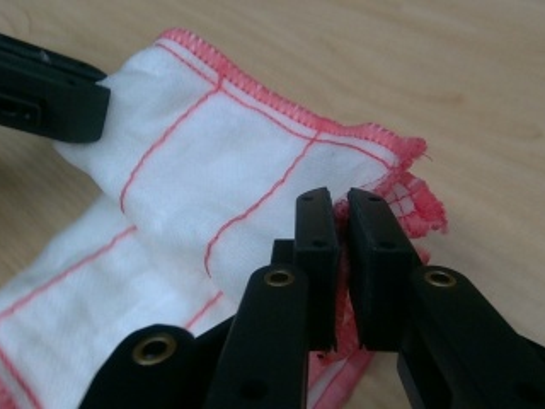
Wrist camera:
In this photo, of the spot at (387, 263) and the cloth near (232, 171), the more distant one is the cloth near (232, 171).
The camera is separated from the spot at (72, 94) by 137 mm.
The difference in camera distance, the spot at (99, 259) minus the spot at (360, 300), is 66 mm.
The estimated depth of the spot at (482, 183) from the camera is 162 mm.
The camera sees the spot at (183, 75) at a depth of 144 mm.
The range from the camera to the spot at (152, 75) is 141 mm.
